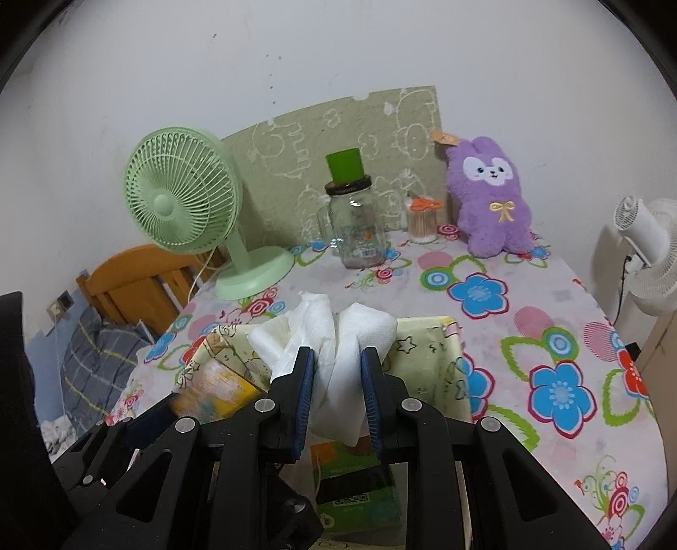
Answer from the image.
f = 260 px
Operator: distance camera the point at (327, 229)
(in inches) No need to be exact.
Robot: It's 21 inches away.
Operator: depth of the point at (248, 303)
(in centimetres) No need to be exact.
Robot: 42 centimetres, roughly.
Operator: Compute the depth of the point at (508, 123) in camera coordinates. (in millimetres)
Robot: I'd estimate 341 millimetres.
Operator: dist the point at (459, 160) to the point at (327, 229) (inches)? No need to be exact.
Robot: Best guess: 12 inches.
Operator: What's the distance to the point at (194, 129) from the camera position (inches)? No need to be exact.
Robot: The depth is 10 inches.
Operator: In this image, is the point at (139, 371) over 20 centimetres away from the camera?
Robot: yes
